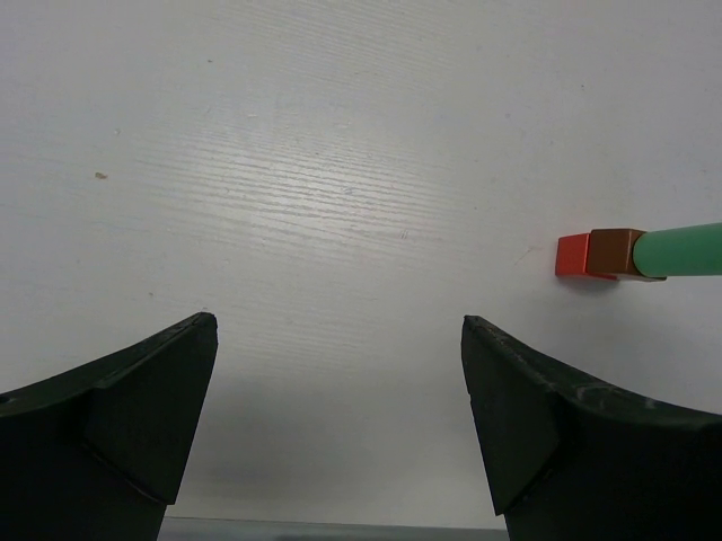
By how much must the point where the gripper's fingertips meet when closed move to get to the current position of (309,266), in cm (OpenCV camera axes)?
(-2.3, -2.2, 14.9)

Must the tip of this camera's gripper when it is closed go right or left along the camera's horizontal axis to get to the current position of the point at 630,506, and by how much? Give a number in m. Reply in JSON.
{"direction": "right", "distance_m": 0.044}

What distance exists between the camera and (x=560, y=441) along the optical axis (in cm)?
7.7

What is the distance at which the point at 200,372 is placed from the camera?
5.29 inches

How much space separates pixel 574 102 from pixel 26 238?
394 mm

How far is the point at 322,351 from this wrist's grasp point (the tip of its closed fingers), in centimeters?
15.5

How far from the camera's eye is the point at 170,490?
0.374 ft

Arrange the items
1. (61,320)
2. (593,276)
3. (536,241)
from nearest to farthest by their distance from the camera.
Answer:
(61,320) < (593,276) < (536,241)

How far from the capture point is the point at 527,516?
0.092 m

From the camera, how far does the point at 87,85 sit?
0.896ft

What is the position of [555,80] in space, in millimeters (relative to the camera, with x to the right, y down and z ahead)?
(156, -149, 337)

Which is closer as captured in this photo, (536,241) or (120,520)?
(120,520)

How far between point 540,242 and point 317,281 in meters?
0.171

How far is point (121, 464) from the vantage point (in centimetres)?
9.0

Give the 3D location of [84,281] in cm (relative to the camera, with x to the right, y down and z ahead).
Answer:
(-16.6, 0.4, 27.2)

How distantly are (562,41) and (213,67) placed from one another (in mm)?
262

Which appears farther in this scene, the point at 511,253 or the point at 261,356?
the point at 511,253

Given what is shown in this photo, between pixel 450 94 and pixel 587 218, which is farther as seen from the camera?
pixel 587 218

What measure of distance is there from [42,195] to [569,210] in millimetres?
362

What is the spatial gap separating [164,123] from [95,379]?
0.237 meters

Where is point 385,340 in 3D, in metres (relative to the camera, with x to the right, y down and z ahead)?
(0.023, 0.046, 0.308)

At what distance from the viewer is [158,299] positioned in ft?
0.918

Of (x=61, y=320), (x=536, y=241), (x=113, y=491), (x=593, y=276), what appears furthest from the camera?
(x=536, y=241)

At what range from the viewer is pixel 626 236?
11.22 inches

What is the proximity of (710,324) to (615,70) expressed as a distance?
0.221 m

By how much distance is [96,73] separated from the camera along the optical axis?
0.900 feet

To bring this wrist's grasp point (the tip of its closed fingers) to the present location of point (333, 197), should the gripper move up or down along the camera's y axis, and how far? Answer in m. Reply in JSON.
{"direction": "up", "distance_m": 0.069}
